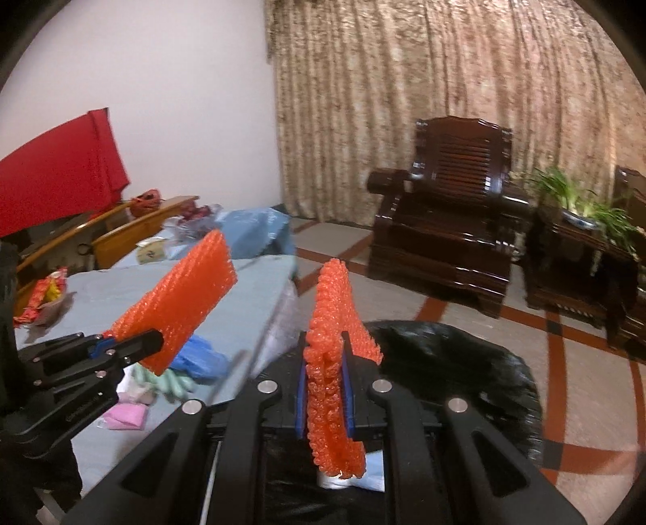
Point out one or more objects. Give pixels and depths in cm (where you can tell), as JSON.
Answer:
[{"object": "pink mask", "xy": [125, 416]}, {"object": "bin", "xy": [452, 364], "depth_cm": 29.1}, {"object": "plant", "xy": [582, 206]}]

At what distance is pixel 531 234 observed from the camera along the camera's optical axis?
1.268 meters

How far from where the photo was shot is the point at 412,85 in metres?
1.391

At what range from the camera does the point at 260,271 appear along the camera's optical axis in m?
0.563

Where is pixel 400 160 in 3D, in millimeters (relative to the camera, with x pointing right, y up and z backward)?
(633, 941, -1812)

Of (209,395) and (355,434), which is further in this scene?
(209,395)

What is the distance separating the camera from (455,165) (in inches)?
54.55

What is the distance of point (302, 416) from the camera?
0.069 m

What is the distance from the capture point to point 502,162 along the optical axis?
1.150 metres

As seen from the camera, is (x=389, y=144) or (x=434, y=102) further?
(x=389, y=144)

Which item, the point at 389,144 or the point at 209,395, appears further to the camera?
the point at 389,144

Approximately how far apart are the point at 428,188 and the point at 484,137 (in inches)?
22.33

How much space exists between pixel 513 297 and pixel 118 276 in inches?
74.09

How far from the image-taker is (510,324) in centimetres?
95.5

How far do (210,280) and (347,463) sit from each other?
16.7 centimetres

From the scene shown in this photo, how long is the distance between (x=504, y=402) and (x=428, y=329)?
15.1cm

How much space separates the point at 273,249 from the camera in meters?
1.134

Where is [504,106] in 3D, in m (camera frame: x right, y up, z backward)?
(1.252, 1.166, -1.060)
